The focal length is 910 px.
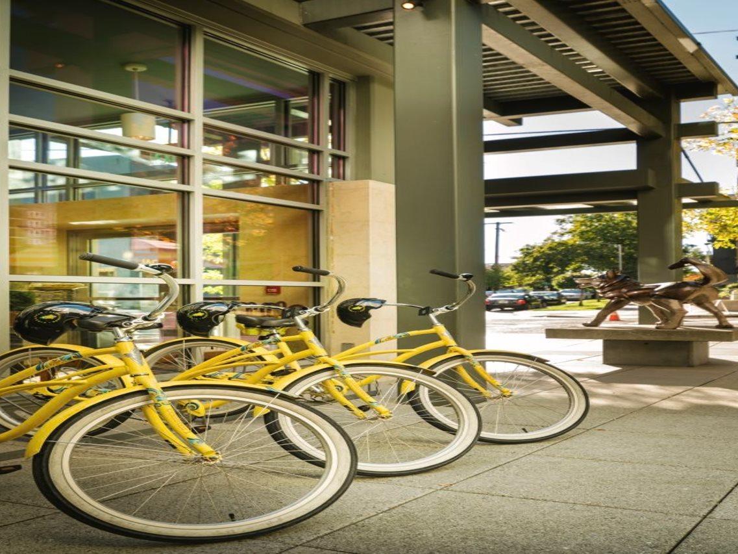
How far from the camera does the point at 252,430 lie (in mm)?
4432

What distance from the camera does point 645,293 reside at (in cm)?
1201

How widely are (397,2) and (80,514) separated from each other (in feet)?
21.3

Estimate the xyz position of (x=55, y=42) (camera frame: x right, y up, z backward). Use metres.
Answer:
(-2.94, 2.19, -8.43)

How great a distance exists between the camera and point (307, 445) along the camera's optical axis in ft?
15.1

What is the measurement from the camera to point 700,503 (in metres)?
4.43

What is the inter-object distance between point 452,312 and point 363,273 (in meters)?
3.00

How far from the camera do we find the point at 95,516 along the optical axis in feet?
11.8

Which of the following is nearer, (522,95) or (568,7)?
(568,7)

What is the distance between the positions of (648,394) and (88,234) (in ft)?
18.7

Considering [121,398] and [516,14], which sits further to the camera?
[516,14]

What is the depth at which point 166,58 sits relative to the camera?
378 inches

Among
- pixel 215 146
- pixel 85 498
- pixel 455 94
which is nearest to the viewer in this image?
pixel 85 498

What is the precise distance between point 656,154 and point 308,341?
1578cm

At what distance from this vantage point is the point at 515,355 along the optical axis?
19.7ft

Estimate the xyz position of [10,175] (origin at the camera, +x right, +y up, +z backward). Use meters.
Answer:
(-3.14, 0.89, -7.89)

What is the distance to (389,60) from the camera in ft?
39.8

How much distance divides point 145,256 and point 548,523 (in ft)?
21.0

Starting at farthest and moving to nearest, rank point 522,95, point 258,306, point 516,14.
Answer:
point 522,95 > point 516,14 > point 258,306

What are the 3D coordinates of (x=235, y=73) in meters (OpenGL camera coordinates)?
(-1.55, 2.37, -10.52)

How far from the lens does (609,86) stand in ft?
54.7

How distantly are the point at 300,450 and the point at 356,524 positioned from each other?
0.66m
